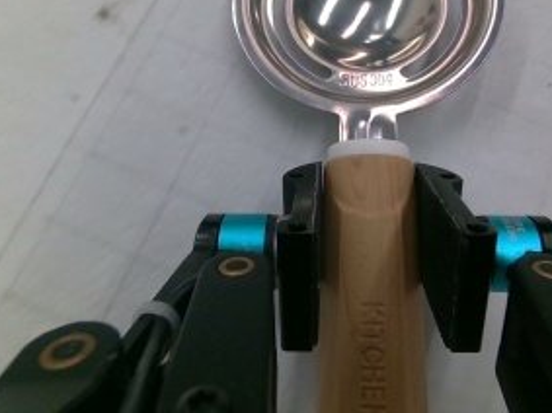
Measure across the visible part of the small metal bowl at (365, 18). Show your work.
Physical span ~ 6.2 cm
Opposite edges: (242, 42), (490, 42)
Span in pixels = 490 - 242 = 248 px
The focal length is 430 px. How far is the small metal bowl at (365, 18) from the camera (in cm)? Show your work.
Distance = focal length * physical span / span in pixels = 430 * 6.2 / 248 = 10.8 cm
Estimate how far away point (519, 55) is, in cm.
13.1
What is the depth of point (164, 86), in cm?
11.9
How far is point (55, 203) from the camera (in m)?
0.109
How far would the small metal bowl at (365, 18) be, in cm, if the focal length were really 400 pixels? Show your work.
Distance = focal length * physical span / span in pixels = 400 * 6.2 / 248 = 10.0 cm
